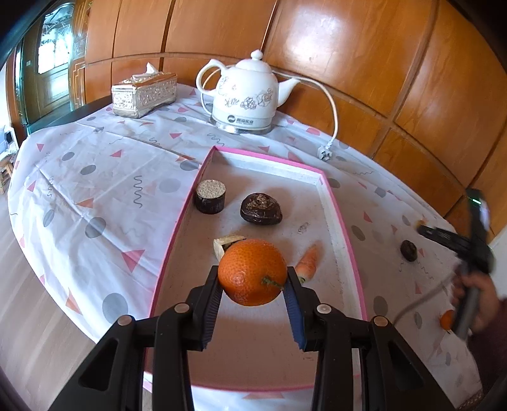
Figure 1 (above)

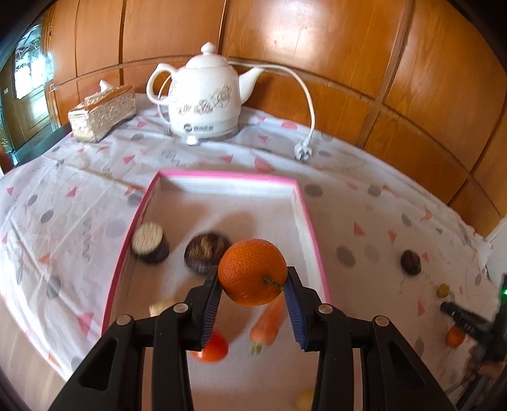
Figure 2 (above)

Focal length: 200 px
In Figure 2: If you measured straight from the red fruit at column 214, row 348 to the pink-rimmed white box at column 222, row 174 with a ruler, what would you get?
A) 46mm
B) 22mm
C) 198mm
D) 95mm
C
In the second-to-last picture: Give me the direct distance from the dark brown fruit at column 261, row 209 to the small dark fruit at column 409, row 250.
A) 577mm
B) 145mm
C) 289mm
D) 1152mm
C
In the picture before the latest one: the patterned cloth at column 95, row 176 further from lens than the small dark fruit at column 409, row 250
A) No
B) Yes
A
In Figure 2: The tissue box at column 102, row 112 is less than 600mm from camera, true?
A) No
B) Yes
B
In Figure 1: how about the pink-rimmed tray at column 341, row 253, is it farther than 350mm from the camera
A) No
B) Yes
A
